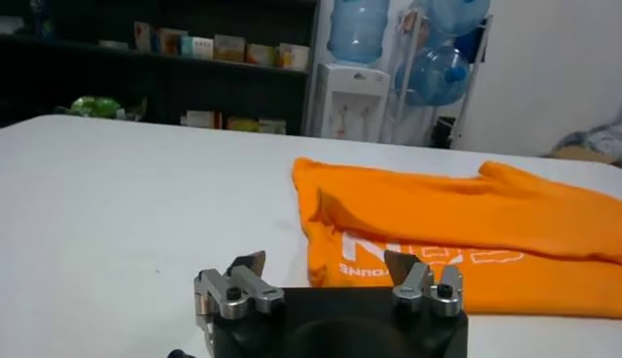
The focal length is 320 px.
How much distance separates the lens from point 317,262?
26.8 centimetres

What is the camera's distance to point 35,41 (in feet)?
4.373

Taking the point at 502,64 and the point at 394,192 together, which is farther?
the point at 502,64

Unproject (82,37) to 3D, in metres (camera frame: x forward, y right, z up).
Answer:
(1.578, -1.160, 0.721)

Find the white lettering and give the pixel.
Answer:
[449,260]

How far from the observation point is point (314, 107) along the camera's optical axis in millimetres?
1687

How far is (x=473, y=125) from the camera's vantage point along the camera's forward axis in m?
2.056

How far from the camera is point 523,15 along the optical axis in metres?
1.819

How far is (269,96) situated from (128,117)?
72.6 cm

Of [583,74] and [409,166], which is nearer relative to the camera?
[409,166]

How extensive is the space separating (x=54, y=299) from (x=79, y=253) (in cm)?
5.1

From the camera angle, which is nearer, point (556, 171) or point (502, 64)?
point (556, 171)

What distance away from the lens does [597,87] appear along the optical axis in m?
2.053

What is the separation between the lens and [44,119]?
1.819 ft

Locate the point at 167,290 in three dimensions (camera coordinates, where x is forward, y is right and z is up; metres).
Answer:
(0.234, -0.108, -0.080)

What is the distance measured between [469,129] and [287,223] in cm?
205.1

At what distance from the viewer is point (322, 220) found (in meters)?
0.333

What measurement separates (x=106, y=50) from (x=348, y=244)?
159.5 cm
